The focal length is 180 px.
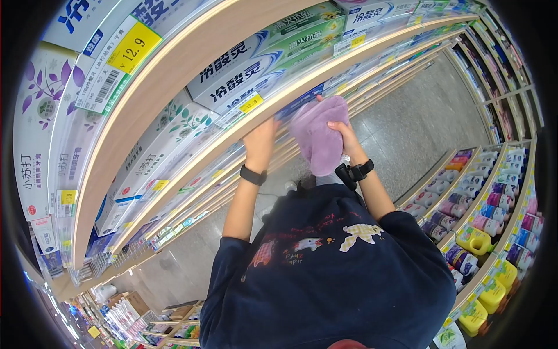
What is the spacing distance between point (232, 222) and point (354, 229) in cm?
25.8

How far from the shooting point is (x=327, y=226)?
0.29 meters

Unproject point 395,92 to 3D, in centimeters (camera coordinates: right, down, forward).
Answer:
(116.4, -78.1, 133.7)

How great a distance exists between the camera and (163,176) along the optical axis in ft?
0.97

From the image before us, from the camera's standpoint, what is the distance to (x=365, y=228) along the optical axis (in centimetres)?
25.1

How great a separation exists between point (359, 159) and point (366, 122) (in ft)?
3.85

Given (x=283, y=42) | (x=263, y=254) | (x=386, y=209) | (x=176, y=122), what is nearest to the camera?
(x=283, y=42)

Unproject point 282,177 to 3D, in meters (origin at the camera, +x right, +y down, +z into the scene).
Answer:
(0.043, 0.040, 1.504)

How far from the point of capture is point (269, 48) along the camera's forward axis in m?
0.17

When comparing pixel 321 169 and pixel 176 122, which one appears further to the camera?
pixel 321 169

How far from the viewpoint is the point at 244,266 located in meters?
0.28

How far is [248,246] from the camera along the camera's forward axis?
36.5 cm

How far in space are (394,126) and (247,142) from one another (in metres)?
1.56

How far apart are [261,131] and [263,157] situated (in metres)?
0.06

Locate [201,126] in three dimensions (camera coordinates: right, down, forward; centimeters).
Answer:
(-11.5, -6.8, 24.4)

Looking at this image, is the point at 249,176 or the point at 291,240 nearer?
the point at 291,240

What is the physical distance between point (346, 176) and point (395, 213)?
153 millimetres

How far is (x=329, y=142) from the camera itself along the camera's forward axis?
0.34 metres

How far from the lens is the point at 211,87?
184 mm

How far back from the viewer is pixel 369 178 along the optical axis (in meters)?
0.37

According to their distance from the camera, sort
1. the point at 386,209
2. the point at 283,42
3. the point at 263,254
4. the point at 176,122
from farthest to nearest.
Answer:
the point at 386,209, the point at 263,254, the point at 176,122, the point at 283,42

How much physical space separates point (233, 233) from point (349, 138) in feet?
1.07

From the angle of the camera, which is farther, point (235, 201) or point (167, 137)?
point (235, 201)
